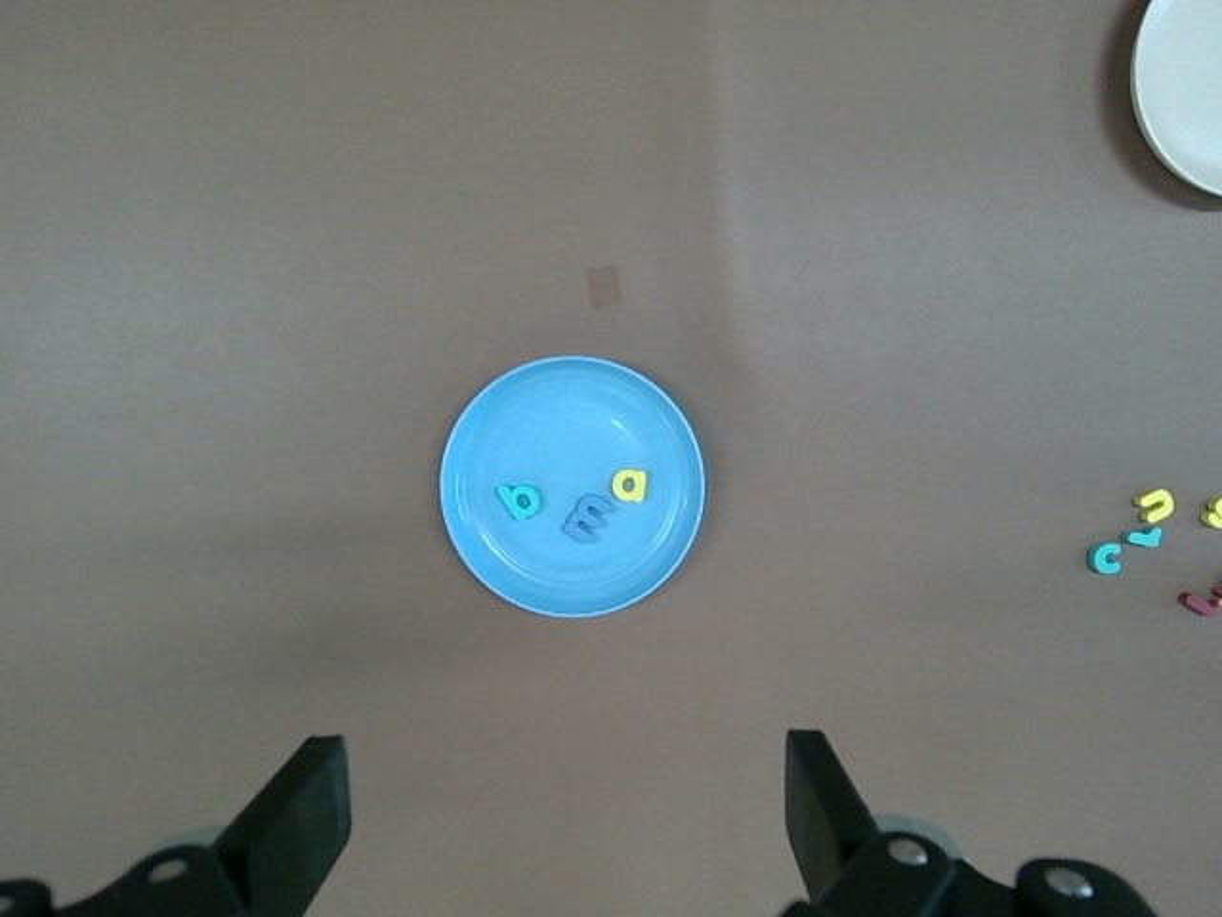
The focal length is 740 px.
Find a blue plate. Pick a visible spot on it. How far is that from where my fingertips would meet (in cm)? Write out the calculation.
Where the fingertips would meet: at (570, 746), depth ≈ 16.4 cm
Blue plate: at (569, 463), depth ≈ 57.3 cm
Forward = object depth - fingertip depth = 57.3 - 16.4 = 40.9 cm
Right of the fingertips ≈ -2.6 cm
Down from the fingertips ≈ -6.5 cm
Straight-line distance = √(forward² + right² + down²) = √(40.9² + (-2.6)² + (-6.5)²) = 41.5 cm
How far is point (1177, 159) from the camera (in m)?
0.546
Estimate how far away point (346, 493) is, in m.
0.575
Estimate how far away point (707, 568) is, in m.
0.588
